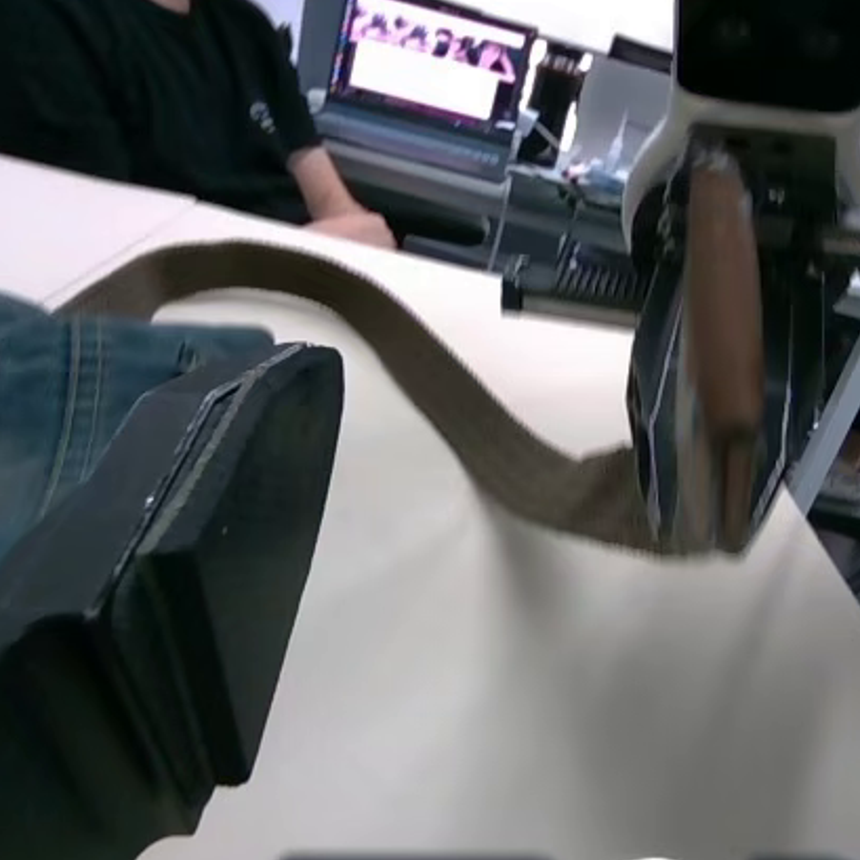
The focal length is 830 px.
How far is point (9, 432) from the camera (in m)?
0.28
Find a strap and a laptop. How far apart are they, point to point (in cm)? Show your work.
Strap: pixel (472, 419), depth ≈ 37.5 cm
Laptop: pixel (430, 72), depth ≈ 140.9 cm
Difference across the image ≈ 55.4 cm
Depth difference = 140.9 - 37.5 = 103.4 cm
Total distance = sqrt(difference across the image^2 + depth difference^2) = sqrt(55.4^2 + 103.4^2) = 117.3 cm
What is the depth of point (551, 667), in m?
0.27
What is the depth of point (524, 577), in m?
0.30
